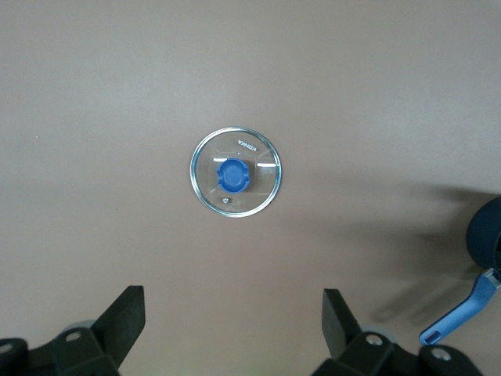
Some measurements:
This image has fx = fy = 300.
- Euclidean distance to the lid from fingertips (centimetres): 37.2
